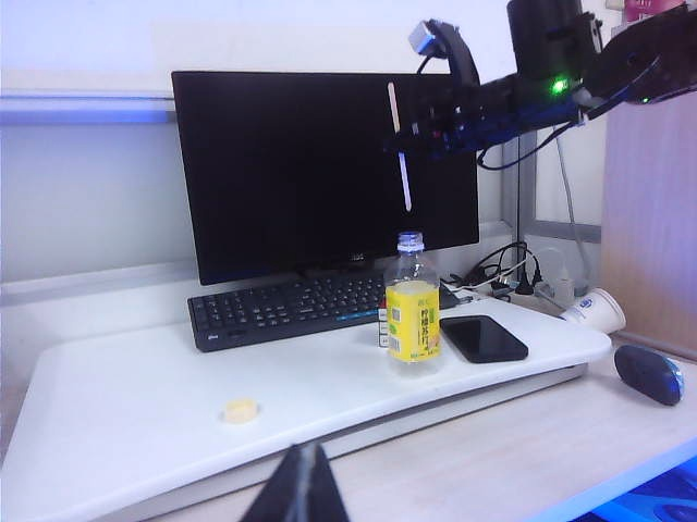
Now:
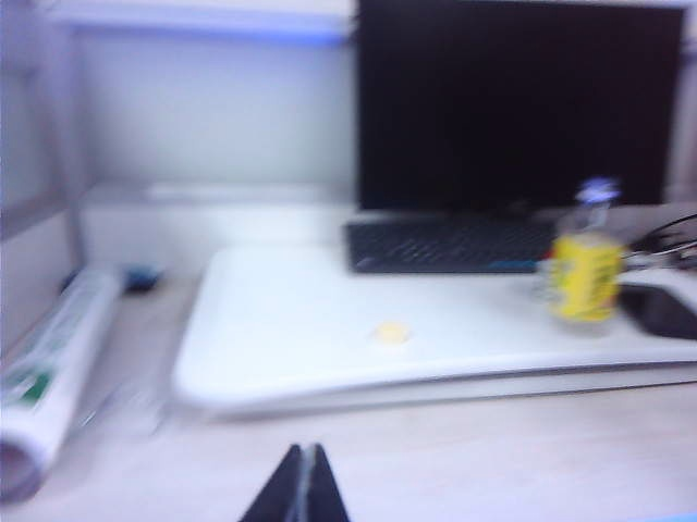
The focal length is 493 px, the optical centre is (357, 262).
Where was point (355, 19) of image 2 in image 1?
[173, 99]
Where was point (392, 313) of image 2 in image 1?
[243, 387]
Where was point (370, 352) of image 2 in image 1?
[219, 435]
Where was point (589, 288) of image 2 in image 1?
[418, 330]
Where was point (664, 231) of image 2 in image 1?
[486, 262]
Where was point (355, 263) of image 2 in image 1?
[204, 339]
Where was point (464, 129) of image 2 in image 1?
[296, 195]
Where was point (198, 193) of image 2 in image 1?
[15, 289]
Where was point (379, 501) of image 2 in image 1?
out of view
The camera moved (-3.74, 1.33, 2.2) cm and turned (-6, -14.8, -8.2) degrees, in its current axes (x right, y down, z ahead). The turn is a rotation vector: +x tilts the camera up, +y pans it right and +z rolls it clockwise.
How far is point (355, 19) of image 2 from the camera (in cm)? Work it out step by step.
In image 1: (173, 99)
Lens distortion: small
Corrected for the turn = (173, 99) rotated by (6, 14.8, 8.2) degrees = (331, 34)
Disparity in x = 331 − 355 = -24 px
Pixels from centre = 331 − 357 = -26 px
Depth = (focal length × move right − pixels from centre × move ahead) ÷ disparity = (493 × (-3.74) − (-26) × 2.2) ÷ (-24) = (-1843.82 − (-57.2)) ÷ (-24) = -1786.62 ÷ (-24) = 74.4 cm
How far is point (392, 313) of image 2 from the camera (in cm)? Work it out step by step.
In image 1: (243, 387)
Lens distortion: small
Corrected for the turn = (243, 387) rotated by (6, 14.8, 8.2) degrees = (361, 323)
Disparity in x = 361 − 392 = -31 px
Pixels from centre = 361 − 357 = 4 px
Depth = (focal length × move right − pixels from centre × move ahead) ÷ disparity = (493 × (-3.74) − 4 × 2.2) ÷ (-31) = (-1843.82 − 8.8) ÷ (-31) = -1852.62 ÷ (-31) = 59.8 cm
